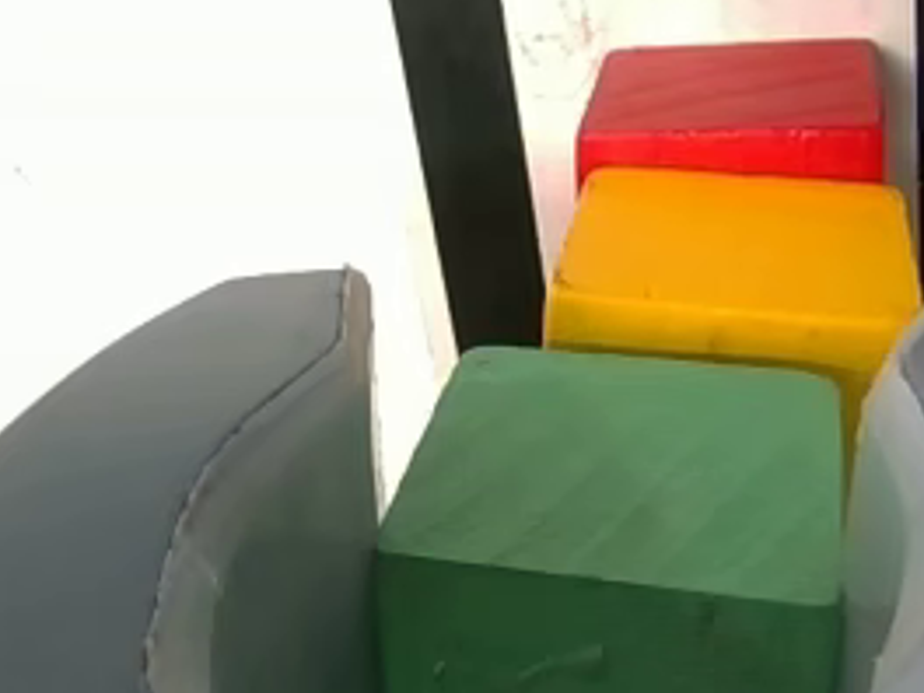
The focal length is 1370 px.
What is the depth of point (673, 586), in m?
0.113
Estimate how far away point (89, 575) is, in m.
0.084
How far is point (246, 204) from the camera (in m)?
0.247
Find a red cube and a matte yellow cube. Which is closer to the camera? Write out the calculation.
Red cube: at (747, 110), depth ~ 18.4 cm
Matte yellow cube: at (684, 267), depth ~ 15.5 cm
Comparison: 15.5 < 18.4
Closer: matte yellow cube
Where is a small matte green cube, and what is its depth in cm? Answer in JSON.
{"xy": [614, 530], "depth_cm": 11.9}
